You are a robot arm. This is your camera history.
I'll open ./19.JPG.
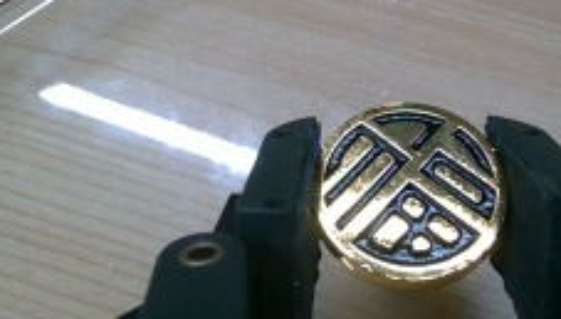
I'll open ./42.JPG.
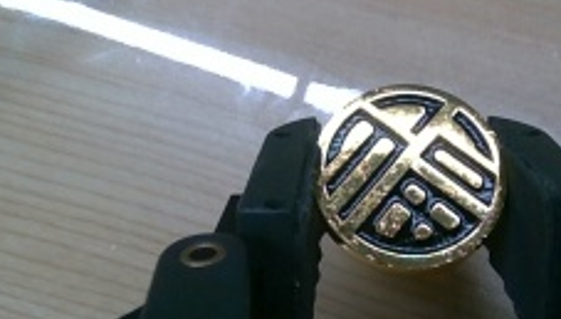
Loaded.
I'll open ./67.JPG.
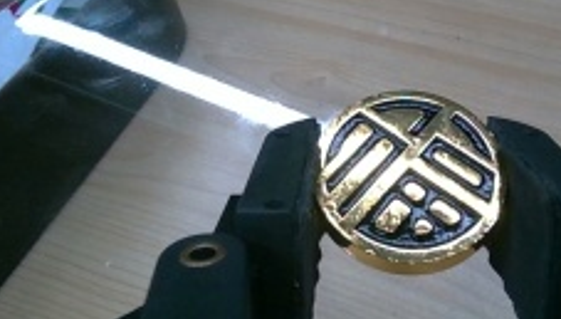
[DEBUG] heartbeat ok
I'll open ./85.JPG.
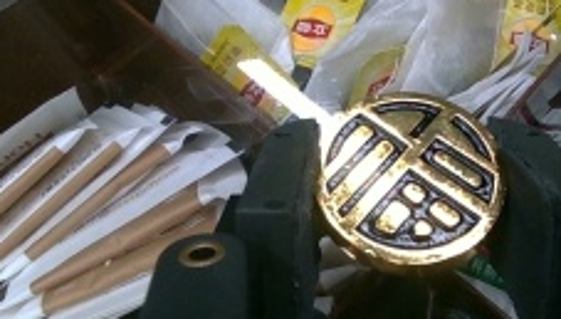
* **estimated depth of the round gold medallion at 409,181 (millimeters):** 88
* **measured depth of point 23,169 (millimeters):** 154
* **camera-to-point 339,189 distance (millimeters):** 89
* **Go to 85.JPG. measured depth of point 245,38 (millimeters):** 160
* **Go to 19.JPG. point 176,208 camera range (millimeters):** 141
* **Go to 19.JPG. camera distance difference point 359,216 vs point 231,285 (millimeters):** 21
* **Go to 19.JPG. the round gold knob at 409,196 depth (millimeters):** 86
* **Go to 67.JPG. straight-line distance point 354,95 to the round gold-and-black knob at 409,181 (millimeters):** 173
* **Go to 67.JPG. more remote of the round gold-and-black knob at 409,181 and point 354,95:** point 354,95
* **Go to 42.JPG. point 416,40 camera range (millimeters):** 144
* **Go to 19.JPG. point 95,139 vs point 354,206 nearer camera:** point 354,206
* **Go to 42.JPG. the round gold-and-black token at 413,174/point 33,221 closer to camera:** round gold-and-black token at 413,174
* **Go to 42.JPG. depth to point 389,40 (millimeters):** 145
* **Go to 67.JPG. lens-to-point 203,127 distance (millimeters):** 260
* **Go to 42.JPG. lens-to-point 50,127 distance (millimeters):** 151
